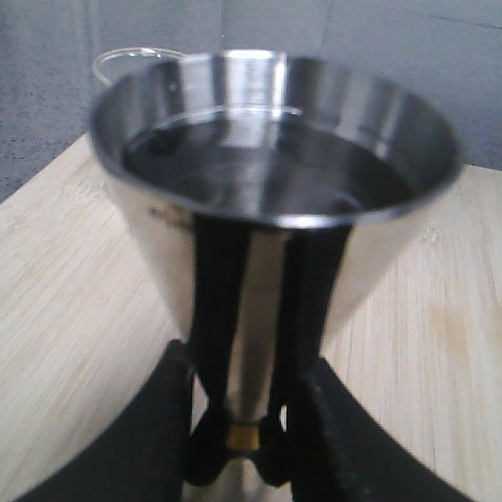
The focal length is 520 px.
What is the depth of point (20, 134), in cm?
31.5
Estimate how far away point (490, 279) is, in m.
0.246
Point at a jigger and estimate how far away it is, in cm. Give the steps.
Pixel: (273, 177)
Opposite edges: (250, 458), (251, 51)
Size in pixels = √((251 - 250)² + (458 - 51)²) = 407 px
Real size ≈ 8.3 cm
Distance from the camera = focal length × real size / size in pixels = 520 × 8.3 / 407 = 10.6 cm
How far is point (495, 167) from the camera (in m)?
0.371
